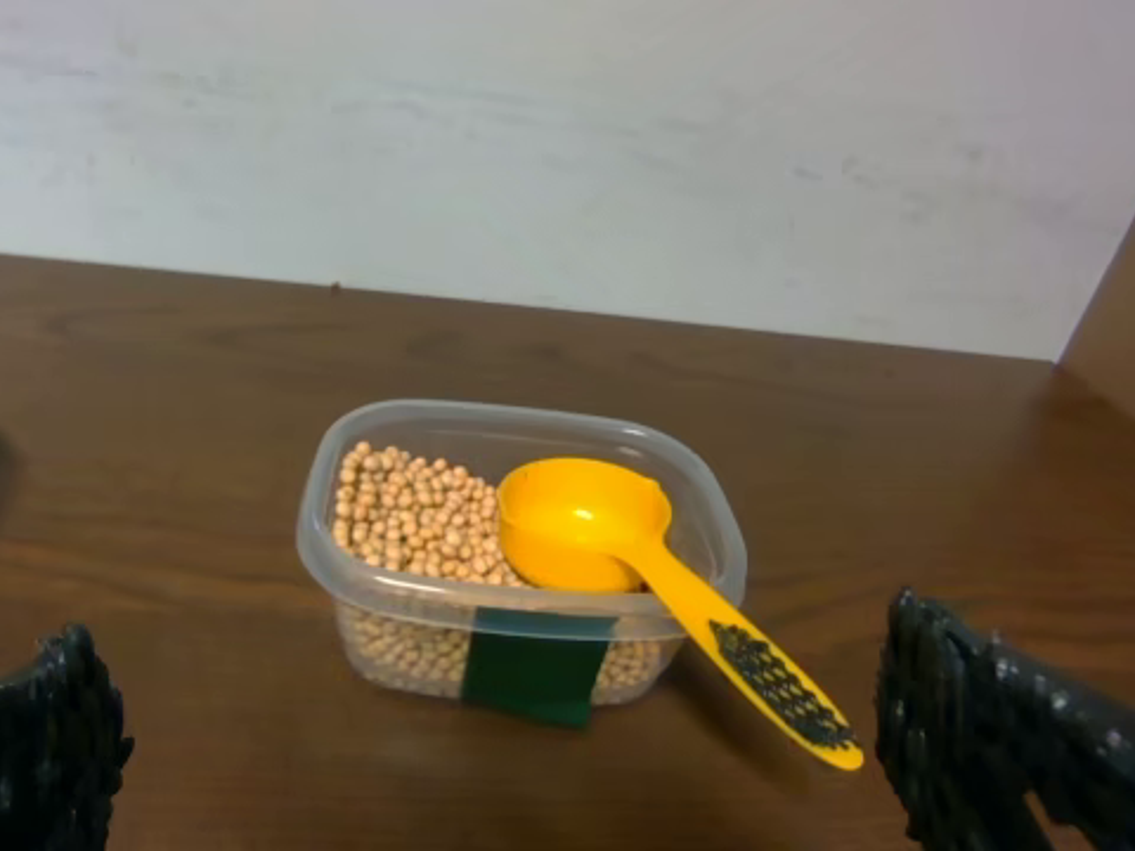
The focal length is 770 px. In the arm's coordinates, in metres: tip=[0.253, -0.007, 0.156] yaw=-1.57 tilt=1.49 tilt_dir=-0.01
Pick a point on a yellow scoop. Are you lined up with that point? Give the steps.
Yellow scoop: pixel (585, 509)
Spot straight below the gripper: below the picture
Error right in the picture ≈ 0.053 m
Error up in the picture ≈ 0.176 m
Picture right, in the arm's axes = (cos(yaw), sin(yaw)) = (cos(-1.57), sin(-1.57)) = (0.001, -1.000)
Picture up, in the arm's axes = (-sin(yaw), cos(yaw)) = (1.000, 0.001)
Move = error right · picture right + error up · picture up = 0.053 · (0.001, -1.000) + 0.176 · (1.000, 0.001) = (0.176, -0.053) m
New position = tip + move = (0.253, -0.007) + (0.176, -0.053) = (0.429, -0.060) m
Length of the move = √(0.176² + (-0.053)²) = 0.184 m
Lined up (within 0.02 m)? 0.184 ≥ 0.02, so no
